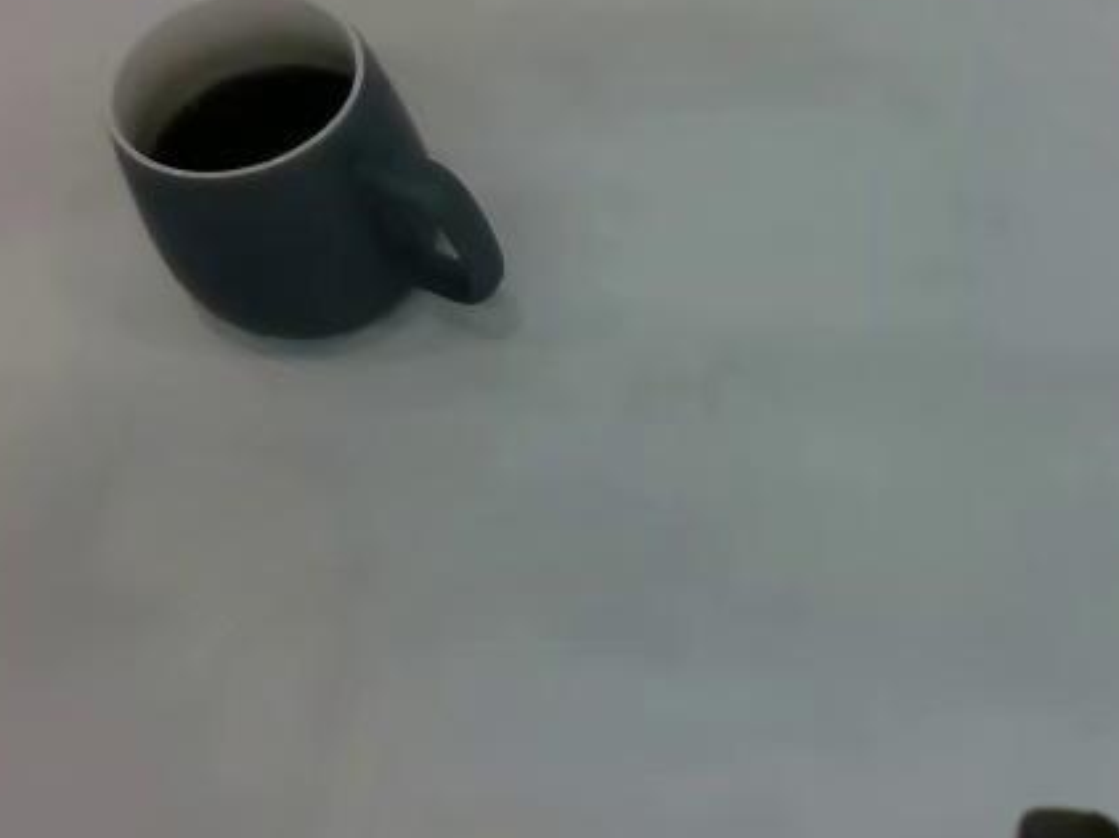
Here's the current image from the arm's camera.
Input: How wide is the cup where the fingers would close on it?
Output: ~93 mm
